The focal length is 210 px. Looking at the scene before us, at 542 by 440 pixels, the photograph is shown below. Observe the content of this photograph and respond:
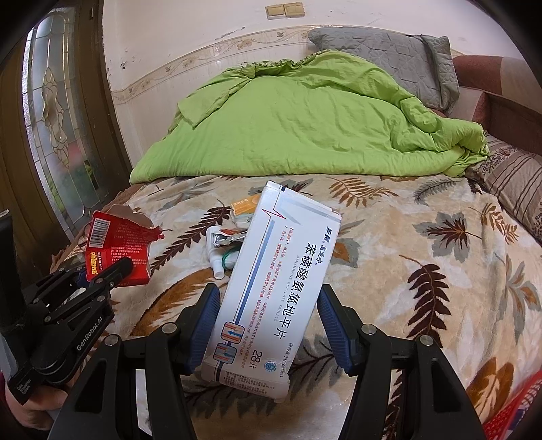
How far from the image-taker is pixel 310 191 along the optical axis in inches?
17.23

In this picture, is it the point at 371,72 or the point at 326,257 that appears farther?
the point at 371,72

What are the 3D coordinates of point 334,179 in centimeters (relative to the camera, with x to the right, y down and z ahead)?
(16.3, -13.1, 47.5)

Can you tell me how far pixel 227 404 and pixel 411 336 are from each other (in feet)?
0.60

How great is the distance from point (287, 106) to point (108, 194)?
1014 millimetres

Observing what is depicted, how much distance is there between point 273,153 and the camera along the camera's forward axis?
54.1 cm

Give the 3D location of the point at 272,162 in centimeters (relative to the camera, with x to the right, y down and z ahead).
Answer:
(1.3, -19.0, 53.5)

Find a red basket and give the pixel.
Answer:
(515,406)

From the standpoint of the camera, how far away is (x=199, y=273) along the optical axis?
27.9 centimetres

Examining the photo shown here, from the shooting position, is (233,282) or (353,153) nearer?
(233,282)

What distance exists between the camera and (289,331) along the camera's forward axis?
0.10 m

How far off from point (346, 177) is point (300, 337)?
18.07 inches

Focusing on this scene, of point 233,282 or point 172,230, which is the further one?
point 172,230

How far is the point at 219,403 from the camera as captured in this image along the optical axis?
0.14 meters

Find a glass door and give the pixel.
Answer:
(58, 135)

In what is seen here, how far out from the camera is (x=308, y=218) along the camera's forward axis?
0.380ft

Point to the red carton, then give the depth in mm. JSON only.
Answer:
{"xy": [115, 244], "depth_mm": 169}

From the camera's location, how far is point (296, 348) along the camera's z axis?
0.332ft

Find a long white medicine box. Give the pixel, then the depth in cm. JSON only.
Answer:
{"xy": [281, 278], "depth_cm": 10.7}

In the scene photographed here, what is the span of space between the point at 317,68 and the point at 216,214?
2.252 ft

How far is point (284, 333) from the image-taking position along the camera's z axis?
0.10 m
